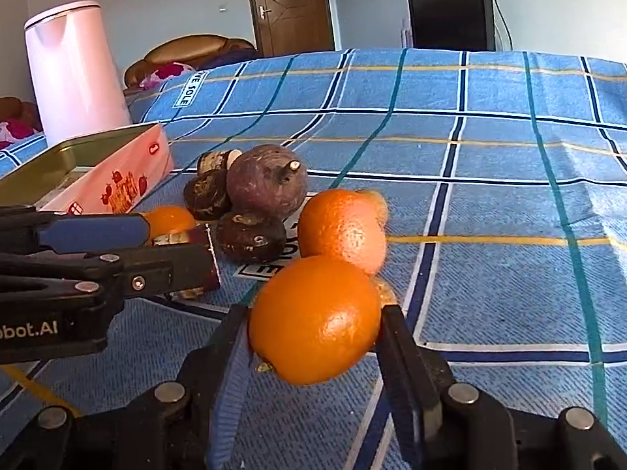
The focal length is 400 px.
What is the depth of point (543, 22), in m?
1.254
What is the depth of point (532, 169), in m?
0.266
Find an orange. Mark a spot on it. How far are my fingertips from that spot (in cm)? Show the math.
Where the fingertips would meet: at (315, 322), depth ~ 12.9 cm
Orange: at (316, 315), depth ~ 10.0 cm
Ahead = object depth - fingertip depth = 10.0 - 12.9 = -2.9 cm
Right of the fingertips ~ 0.0 cm
Down from the fingertips ~ -1.0 cm
Straight-line distance = sqrt(ahead**2 + right**2 + down**2) = sqrt((-2.9)**2 + 0.0**2 + (-1.0)**2) = 3.1 cm
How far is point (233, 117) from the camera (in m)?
0.491
